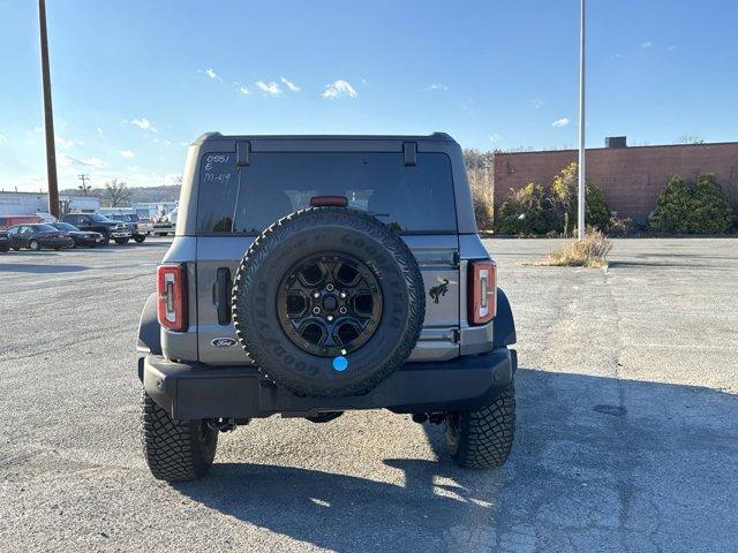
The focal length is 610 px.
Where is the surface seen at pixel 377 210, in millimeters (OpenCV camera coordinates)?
(51, -391, 3617)

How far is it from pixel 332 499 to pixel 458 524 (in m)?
0.76

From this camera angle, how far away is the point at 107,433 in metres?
4.69

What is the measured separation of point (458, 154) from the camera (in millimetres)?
3689

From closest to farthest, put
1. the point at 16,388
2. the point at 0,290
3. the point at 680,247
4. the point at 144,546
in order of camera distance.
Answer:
the point at 144,546
the point at 16,388
the point at 0,290
the point at 680,247

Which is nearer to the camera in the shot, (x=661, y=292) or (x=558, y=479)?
(x=558, y=479)

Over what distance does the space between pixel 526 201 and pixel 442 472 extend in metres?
34.5

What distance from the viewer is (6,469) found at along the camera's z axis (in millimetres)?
4051

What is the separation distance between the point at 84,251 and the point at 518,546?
99.9 ft

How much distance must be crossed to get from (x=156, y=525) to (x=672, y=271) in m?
15.8

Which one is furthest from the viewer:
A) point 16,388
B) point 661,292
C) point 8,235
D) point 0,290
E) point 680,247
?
point 8,235

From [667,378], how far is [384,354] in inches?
167

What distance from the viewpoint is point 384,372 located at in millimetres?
3062

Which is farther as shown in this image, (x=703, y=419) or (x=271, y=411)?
(x=703, y=419)

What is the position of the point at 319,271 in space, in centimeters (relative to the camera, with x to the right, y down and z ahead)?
(-25, -3, 309)

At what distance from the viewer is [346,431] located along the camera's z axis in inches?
185

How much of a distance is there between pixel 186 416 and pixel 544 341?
18.7 feet

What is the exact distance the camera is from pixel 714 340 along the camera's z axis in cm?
779

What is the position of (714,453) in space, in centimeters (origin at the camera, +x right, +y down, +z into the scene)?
(236, 121, 420)

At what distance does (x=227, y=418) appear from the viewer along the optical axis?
3443mm

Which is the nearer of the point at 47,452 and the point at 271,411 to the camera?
the point at 271,411

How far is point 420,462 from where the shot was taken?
162 inches

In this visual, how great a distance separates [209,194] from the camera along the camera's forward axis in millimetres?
3516
